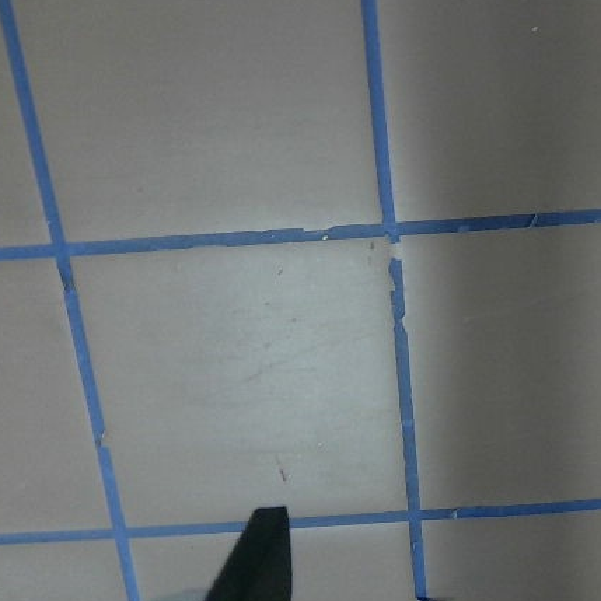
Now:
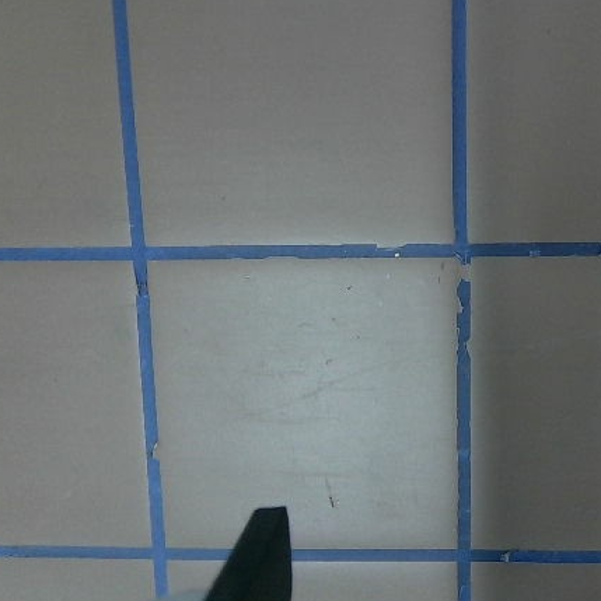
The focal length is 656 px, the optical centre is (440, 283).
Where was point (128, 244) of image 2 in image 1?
[47, 241]
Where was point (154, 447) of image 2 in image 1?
[102, 436]
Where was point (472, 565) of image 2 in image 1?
[423, 523]
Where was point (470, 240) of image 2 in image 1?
[397, 219]
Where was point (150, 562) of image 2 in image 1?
[112, 541]
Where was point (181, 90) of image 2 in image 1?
[82, 79]
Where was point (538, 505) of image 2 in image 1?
[481, 465]
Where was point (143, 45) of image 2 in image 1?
[35, 32]
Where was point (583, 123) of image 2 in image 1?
[505, 94]
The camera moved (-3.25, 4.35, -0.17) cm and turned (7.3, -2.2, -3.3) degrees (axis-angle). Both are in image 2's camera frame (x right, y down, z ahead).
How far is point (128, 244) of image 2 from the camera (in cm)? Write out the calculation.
In image 1: (47, 241)
Lens distortion: small
Without the rotation = (47, 241) rotated by (-7.3, 2.2, 3.3) degrees = (82, 303)
Disparity in y = 303 - 244 = 59 px
Pixels from centre = 303 - 283 = 20 px
Depth = (focal length * move down - pixels from centre * move ahead) / disparity = (656 * 4.35 - 20 * (-0.17)) / 59 = (2853.6 - (-3.4)) / 59 = 2857 / 59 = 48.4 cm
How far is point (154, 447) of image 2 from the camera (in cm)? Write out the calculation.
In image 1: (102, 436)
Lens distortion: small
Without the rotation = (102, 436) rotated by (-7.3, 2.2, 3.3) degrees = (111, 504)
Disparity in y = 504 - 447 = 57 px
Pixels from centre = 504 - 283 = 221 px
Depth = (focal length * move down - pixels from centre * move ahead) / disparity = (656 * 4.35 - 221 * (-0.17)) / 57 = (2853.6 - (-37.57)) / 57 = 2891.17 / 57 = 50.7 cm
